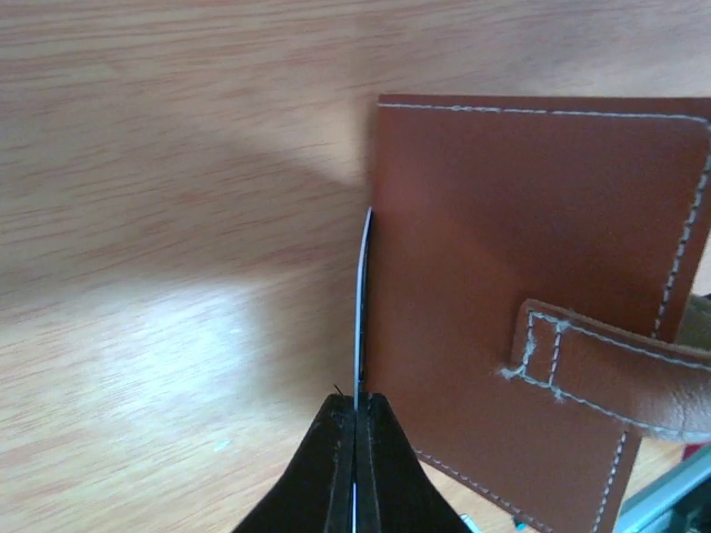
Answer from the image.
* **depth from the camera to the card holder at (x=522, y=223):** 91 millimeters
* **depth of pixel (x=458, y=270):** 105 millimeters
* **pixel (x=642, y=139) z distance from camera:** 73 millimeters
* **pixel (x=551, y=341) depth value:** 89 millimeters
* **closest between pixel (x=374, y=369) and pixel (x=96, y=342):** pixel (x=96, y=342)
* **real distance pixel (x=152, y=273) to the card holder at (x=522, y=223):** 87 millimeters
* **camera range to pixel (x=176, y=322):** 113 millimeters
